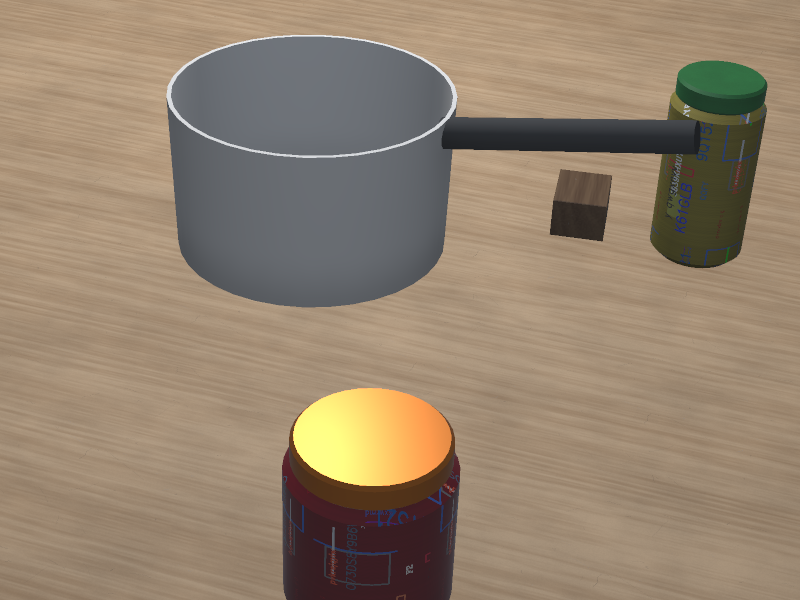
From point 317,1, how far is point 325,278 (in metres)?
0.558

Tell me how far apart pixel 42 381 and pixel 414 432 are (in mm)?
303

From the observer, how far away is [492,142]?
0.978m

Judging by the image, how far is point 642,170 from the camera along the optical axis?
118.8cm

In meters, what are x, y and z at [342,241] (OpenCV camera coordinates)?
(-0.038, -0.039, 0.976)

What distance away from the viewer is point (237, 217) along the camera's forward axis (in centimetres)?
97.4

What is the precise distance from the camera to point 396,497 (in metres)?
0.691

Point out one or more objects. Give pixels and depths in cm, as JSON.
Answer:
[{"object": "block", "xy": [580, 205], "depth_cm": 107.8}, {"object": "jar", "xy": [369, 499], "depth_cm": 68.9}]

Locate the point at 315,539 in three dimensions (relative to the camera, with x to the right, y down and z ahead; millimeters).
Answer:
(-41, 115, 709)

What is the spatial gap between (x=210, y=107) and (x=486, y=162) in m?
0.235

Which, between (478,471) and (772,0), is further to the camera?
(772,0)

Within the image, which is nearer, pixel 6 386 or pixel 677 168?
pixel 6 386

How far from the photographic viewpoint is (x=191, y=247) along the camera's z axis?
1.026 metres

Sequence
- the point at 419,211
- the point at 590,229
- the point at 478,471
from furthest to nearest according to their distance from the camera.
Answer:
the point at 590,229 > the point at 419,211 > the point at 478,471

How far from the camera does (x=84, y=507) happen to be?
2.697 ft

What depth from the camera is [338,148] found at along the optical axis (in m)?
1.148

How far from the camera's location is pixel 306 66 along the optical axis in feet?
3.654

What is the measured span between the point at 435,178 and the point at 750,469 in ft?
0.948
